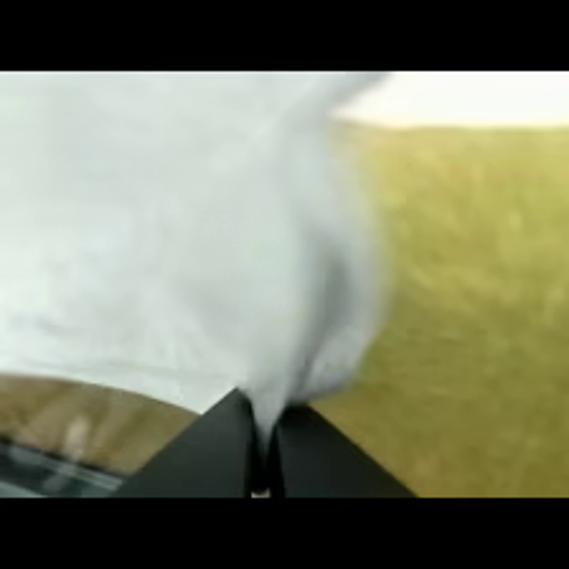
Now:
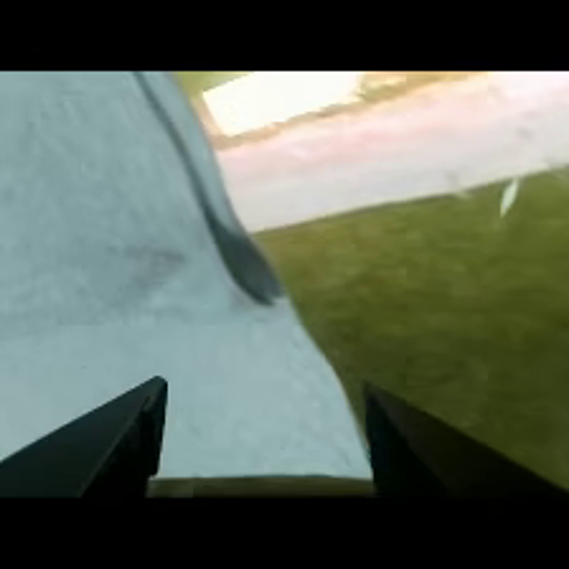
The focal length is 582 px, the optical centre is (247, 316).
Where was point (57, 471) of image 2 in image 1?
on the gripper
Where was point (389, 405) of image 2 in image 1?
on the gripper
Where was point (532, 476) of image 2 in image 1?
on the gripper
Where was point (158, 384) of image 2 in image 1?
on the gripper
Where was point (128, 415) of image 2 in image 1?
on the gripper
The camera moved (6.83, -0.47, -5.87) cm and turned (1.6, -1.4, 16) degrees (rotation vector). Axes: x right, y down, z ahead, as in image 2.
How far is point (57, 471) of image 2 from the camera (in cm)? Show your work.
In image 1: it moves with the camera, so can't triangulate
Estimated depth ≈ 10.7 cm
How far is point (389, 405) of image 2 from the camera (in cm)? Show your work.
In image 1: it moves with the camera, so can't triangulate
Estimated depth ≈ 14.3 cm
